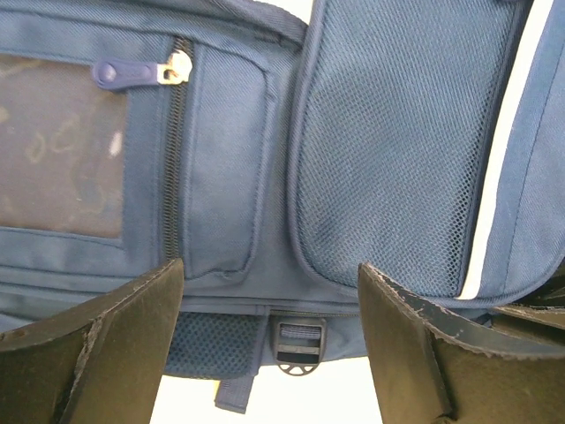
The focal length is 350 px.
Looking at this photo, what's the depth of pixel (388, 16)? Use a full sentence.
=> The camera sees pixel (388, 16) at a depth of 15.4 centimetres.
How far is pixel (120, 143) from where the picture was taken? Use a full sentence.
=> The distance from the camera to pixel (120, 143) is 16.5 centimetres.
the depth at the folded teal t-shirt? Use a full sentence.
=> I can't tell, because I don't see any folded teal t-shirt.
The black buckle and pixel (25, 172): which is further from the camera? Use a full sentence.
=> Of the two, the black buckle and pixel (25, 172), the farther is the black buckle.
